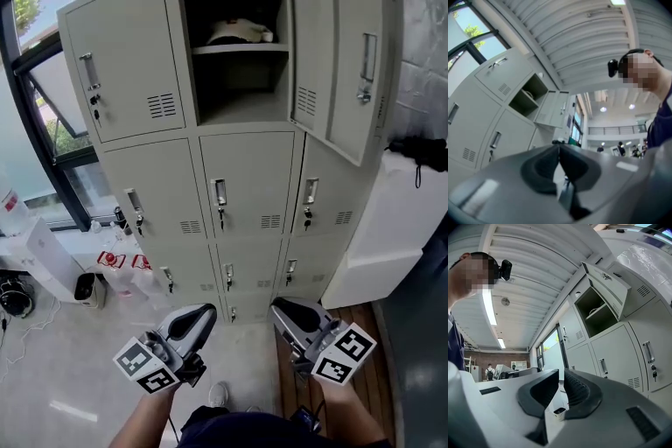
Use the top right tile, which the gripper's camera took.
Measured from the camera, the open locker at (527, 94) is 0.582 m away.
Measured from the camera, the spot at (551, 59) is 1.325 m away.
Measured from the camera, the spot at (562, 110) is 0.581 m away.
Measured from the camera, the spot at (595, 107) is 5.432 m away.
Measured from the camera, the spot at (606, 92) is 3.918 m away.
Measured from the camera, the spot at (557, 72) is 1.563 m away.
